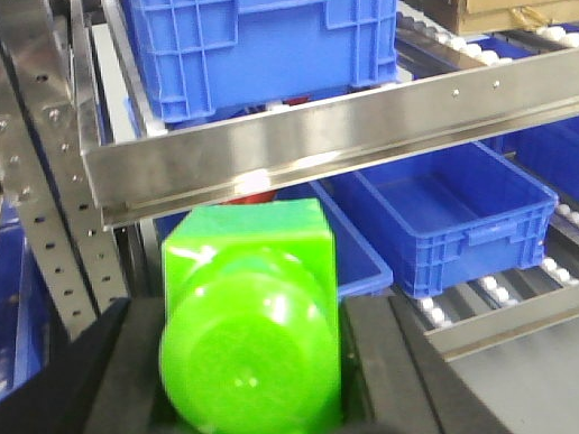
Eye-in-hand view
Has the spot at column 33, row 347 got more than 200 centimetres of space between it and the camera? no
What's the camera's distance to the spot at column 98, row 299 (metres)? That's 0.835 metres.
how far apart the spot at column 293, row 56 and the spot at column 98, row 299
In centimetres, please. 47.1 centimetres
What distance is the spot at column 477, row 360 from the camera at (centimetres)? Depth: 127.1 centimetres.
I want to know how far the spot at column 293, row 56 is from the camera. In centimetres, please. Its depth is about 63.8 centimetres.
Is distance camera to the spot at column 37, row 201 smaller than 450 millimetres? no
